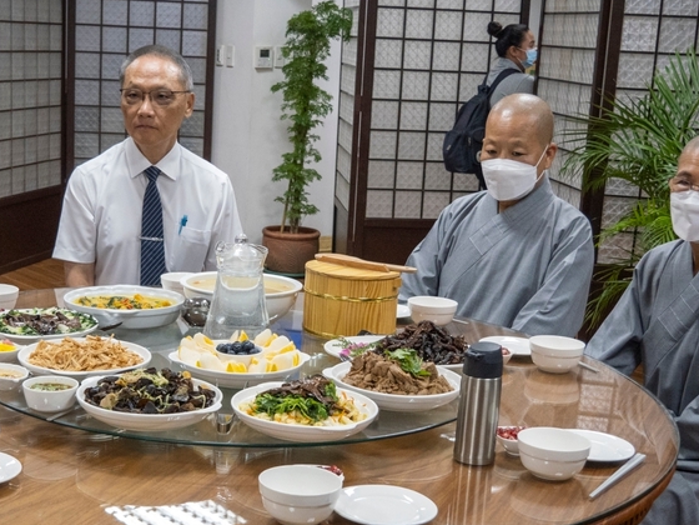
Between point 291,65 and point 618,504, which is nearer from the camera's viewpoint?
point 618,504

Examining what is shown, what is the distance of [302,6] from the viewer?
7.66 m

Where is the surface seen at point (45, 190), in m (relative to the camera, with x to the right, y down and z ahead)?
(-2.01, -0.48, 7.50)

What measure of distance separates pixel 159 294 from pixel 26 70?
485 centimetres

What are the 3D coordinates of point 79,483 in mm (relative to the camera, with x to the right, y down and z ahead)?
(-423, 345, 1749)

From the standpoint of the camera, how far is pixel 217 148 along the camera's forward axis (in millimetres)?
7839

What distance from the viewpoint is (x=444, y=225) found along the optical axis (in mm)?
3410

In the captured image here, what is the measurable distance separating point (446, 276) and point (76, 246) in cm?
113

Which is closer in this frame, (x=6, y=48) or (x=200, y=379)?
(x=200, y=379)

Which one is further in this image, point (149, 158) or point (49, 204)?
point (49, 204)

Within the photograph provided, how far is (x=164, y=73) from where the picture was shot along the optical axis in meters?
3.31

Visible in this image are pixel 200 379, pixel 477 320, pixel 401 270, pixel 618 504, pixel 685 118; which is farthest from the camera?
pixel 685 118

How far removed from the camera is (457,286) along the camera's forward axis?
3.31 m

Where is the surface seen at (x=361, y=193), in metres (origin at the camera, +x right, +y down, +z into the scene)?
(0.07, -0.42, 7.13)

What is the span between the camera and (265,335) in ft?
7.54

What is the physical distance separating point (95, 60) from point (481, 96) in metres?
2.72

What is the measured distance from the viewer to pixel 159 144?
11.2ft

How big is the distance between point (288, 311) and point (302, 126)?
182 inches

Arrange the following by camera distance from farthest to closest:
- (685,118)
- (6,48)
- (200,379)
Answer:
1. (6,48)
2. (685,118)
3. (200,379)

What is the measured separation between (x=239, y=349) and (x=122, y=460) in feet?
1.34

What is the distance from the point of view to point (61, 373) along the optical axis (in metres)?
2.07

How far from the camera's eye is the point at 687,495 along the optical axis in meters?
2.53

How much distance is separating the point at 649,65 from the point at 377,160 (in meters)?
1.76
